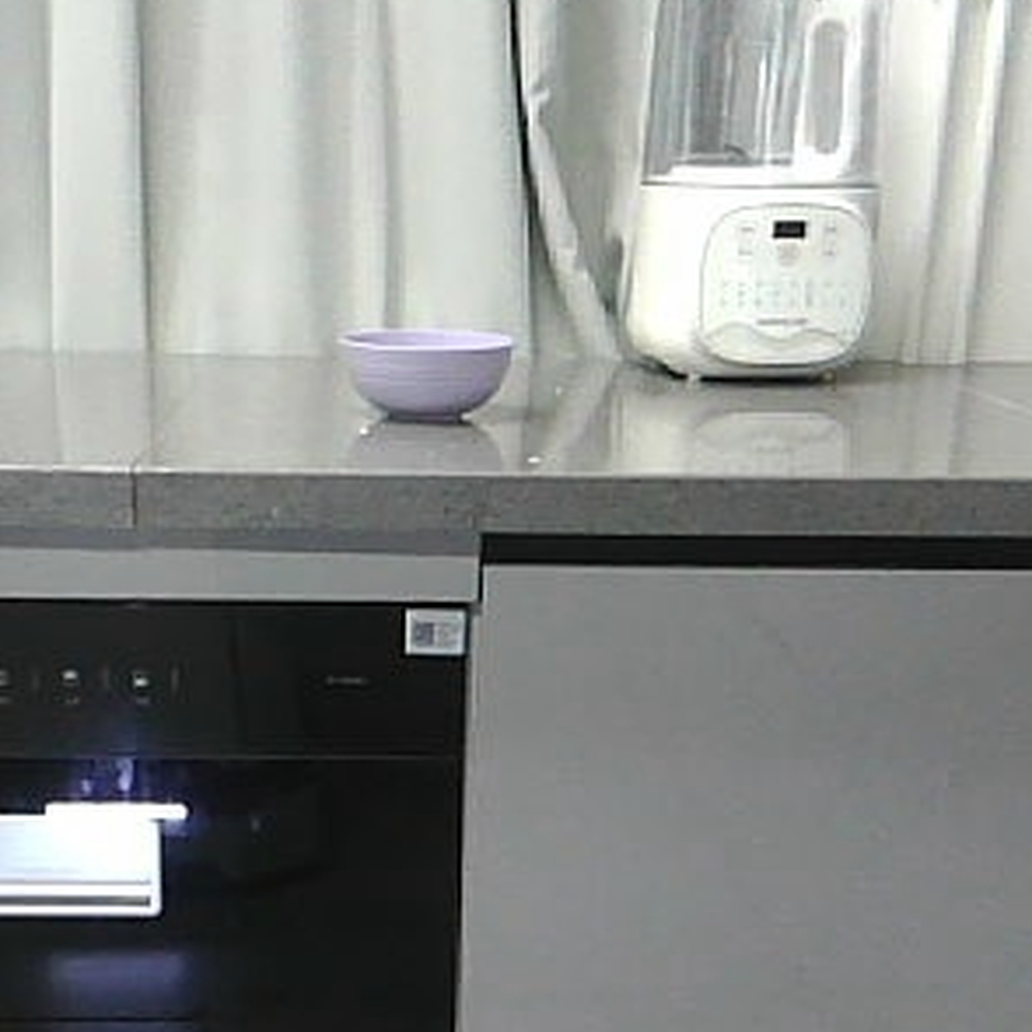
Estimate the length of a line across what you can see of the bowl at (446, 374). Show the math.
Real span ~ 11.4 cm
Endpoints: (351, 374), (502, 374)
Span in pixels = 502 - 351 = 151 px
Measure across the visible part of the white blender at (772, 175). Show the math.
Real span ~ 18.7 cm
Endpoints: (645, 171), (872, 179)
Span in pixels = sqrt((872 - 645)**2 + (179 - 171)**2) = 227 px
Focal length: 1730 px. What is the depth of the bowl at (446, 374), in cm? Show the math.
Distance from the camera = focal length * real span / span in pixels = 1730 * 11.4 / 151 = 130.6 cm
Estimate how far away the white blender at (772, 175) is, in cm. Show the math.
Distance from the camera = focal length * real span / span in pixels = 1730 * 18.7 / 227 = 142.5 cm
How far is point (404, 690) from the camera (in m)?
1.16
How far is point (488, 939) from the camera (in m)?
1.22
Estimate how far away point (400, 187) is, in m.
1.59
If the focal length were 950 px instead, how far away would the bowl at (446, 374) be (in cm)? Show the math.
Distance from the camera = focal length * real span / span in pixels = 950 * 11.4 / 151 = 71.7 cm
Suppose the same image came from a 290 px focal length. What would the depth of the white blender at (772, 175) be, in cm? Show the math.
Distance from the camera = focal length * real span / span in pixels = 290 * 18.7 / 227 = 23.9 cm
